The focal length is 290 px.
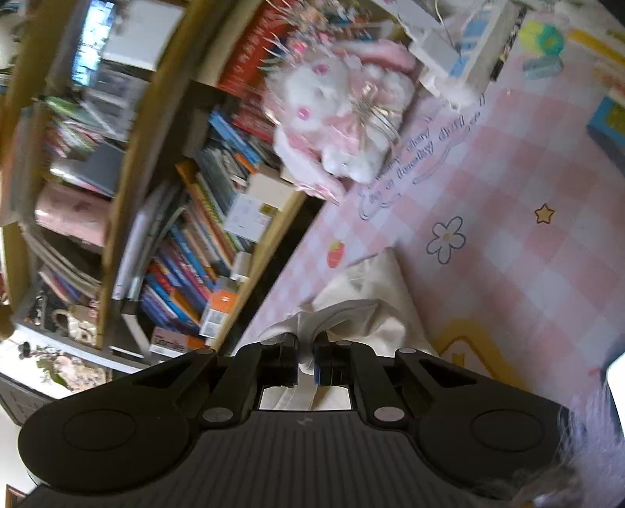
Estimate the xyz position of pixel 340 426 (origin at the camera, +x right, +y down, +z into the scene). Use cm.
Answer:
(0.8, 3.3, 5.2)

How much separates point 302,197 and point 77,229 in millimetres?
400

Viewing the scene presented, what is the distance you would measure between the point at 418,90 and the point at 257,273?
40.6 centimetres

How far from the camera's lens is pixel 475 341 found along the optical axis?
0.571 feet

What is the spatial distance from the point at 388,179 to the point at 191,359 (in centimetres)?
30.7

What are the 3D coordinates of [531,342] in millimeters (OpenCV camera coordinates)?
(144, 52, 136)

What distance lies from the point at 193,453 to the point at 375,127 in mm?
336

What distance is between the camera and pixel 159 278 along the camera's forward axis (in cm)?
58.8

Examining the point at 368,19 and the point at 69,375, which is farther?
the point at 69,375

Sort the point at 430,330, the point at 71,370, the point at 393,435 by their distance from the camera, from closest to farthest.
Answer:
the point at 393,435
the point at 430,330
the point at 71,370

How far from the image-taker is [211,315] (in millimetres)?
599

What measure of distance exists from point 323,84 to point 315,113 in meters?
0.037

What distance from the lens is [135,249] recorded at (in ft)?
1.419

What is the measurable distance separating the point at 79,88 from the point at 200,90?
240 millimetres

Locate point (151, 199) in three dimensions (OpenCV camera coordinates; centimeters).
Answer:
(-24.4, -9.9, 42.5)

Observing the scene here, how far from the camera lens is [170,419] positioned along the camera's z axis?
5.0cm

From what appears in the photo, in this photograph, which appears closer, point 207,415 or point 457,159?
point 207,415

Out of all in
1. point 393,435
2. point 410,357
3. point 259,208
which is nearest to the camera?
point 393,435

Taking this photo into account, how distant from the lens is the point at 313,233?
1.503 feet

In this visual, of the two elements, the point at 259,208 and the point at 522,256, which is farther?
the point at 259,208

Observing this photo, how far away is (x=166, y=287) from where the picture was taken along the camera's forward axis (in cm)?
60.2

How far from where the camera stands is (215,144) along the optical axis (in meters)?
0.465

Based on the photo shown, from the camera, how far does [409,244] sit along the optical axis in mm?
267
